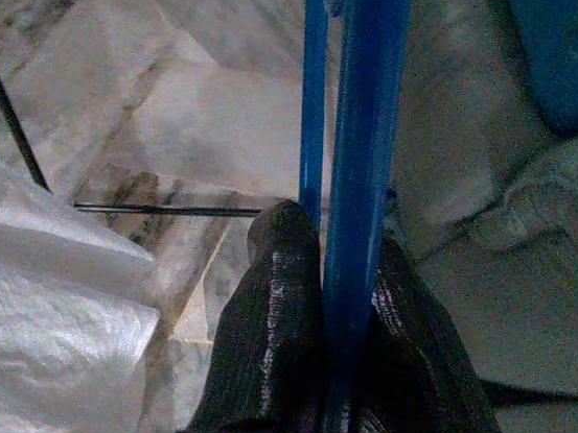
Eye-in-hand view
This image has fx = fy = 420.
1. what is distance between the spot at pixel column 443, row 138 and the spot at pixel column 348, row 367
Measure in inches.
20.4 in
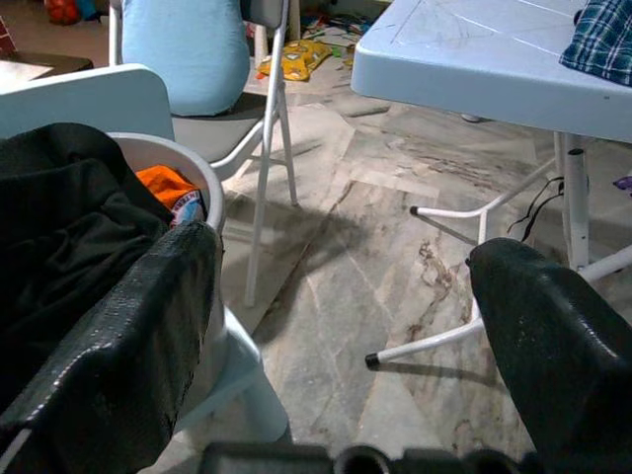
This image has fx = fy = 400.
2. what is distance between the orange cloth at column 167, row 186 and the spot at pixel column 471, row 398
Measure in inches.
30.5 in
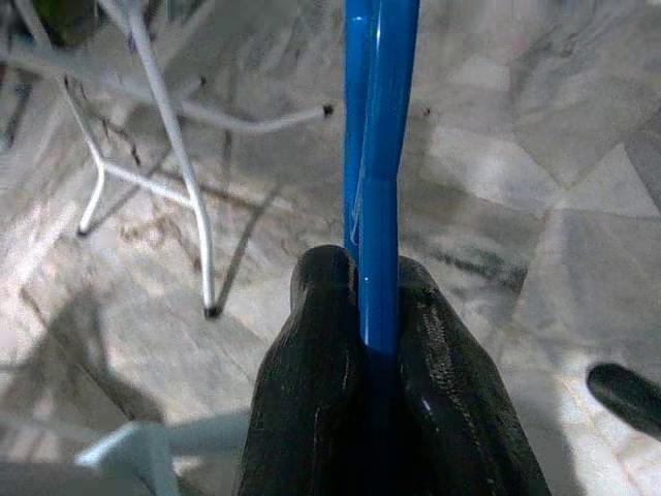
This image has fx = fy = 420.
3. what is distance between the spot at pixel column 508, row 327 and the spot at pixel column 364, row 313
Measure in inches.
28.6 in
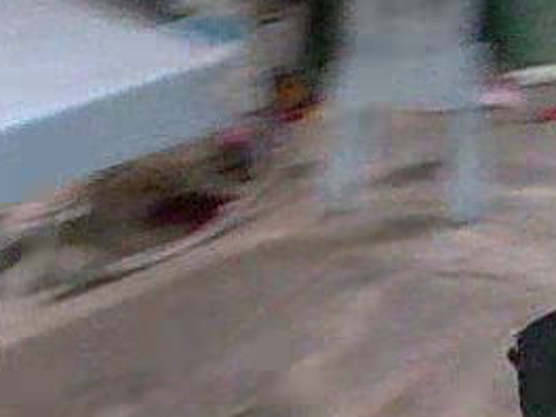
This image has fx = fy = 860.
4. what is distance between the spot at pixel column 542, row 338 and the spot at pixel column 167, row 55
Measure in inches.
16.9 in
